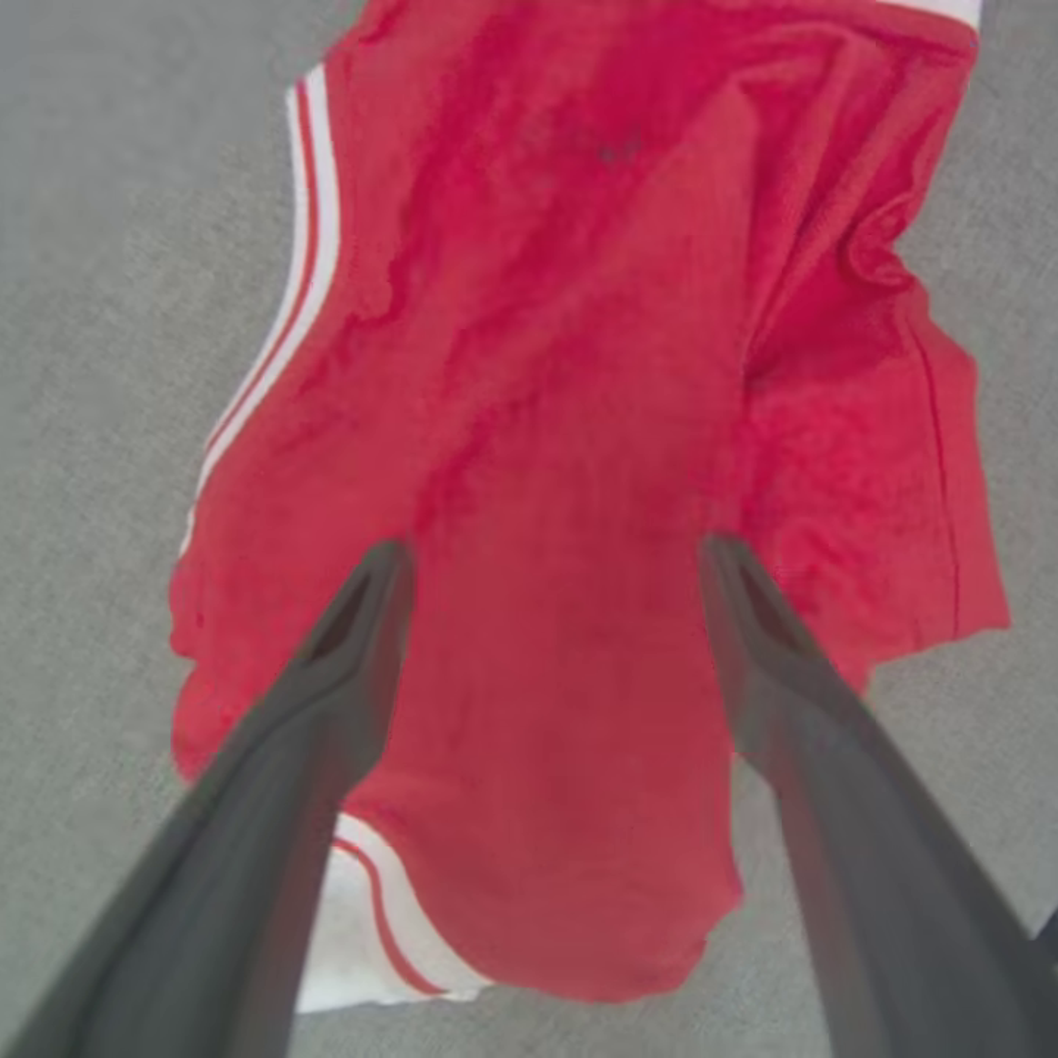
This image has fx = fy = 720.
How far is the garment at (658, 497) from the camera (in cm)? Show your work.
Real size ≈ 22.5 cm
Edges: (194, 506), (983, 491)
Apparent size = √((983 − 194)² + (506 − 491)²) = 789 px
Depth = focal length × real size ÷ apparent size = 720 × 22.5 ÷ 789 = 20.5 cm
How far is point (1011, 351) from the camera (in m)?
0.22
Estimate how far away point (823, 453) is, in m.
0.19
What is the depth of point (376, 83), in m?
0.21
